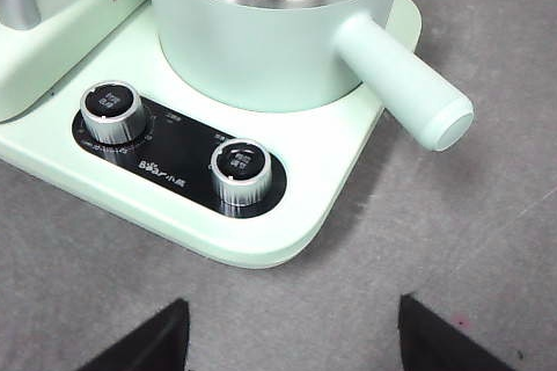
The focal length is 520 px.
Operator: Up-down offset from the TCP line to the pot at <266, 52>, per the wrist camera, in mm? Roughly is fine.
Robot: up 39 millimetres
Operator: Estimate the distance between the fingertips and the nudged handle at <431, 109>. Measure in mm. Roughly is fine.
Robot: approximately 159 millimetres
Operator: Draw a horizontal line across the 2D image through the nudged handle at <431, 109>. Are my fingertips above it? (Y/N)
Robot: N
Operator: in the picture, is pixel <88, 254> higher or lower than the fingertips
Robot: higher
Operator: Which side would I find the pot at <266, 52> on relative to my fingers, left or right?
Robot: left
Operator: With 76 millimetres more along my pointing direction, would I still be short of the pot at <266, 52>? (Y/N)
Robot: Y
